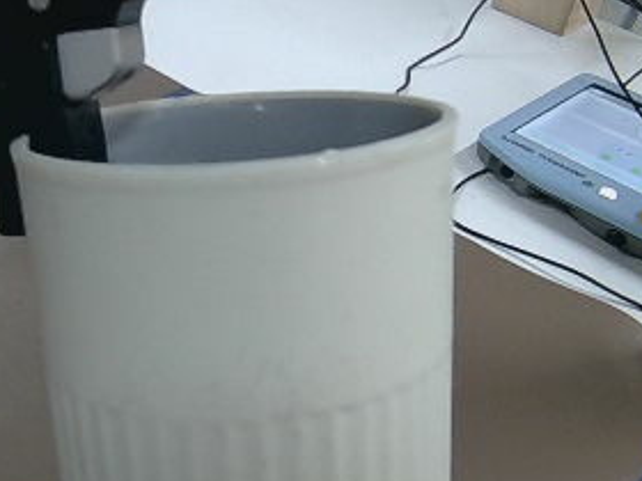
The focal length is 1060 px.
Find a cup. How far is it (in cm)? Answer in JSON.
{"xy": [246, 273], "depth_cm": 19.5}
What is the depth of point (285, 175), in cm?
19.0
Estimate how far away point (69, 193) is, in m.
0.201
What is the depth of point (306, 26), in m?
1.139
